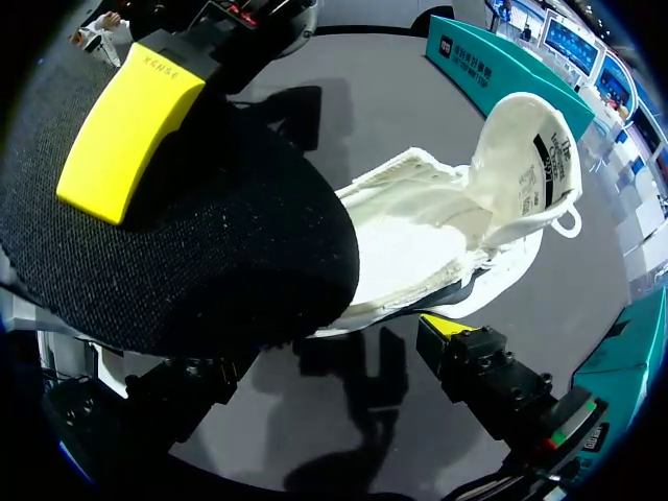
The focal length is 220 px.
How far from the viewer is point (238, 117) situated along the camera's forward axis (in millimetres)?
66

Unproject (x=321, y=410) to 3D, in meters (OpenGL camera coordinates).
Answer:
(-0.015, -0.150, -0.152)

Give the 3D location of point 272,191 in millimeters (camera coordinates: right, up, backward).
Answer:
(-22, 16, -71)

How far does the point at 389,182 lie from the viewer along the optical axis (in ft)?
0.406

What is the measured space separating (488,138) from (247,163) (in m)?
0.114

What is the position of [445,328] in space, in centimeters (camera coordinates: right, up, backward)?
(5.1, -4.3, -9.2)

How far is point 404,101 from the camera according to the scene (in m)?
0.312

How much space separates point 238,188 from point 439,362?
107mm

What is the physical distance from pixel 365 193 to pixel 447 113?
301 mm

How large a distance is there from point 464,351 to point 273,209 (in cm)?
8.5

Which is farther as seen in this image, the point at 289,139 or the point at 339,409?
the point at 289,139

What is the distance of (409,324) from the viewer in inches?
7.09

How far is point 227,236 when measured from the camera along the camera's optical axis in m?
0.052

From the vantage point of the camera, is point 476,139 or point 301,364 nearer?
point 301,364

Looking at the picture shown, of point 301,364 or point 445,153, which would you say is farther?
point 445,153

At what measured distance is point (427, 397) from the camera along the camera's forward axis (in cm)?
15.0

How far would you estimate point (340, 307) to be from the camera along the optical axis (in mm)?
85

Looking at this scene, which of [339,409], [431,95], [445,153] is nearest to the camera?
[339,409]

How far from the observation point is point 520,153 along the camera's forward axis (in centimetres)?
7.9

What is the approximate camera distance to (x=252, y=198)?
6.3cm

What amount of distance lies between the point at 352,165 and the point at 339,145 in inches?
1.55

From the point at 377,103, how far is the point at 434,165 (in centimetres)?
27.3

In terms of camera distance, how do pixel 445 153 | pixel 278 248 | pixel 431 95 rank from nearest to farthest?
1. pixel 278 248
2. pixel 445 153
3. pixel 431 95
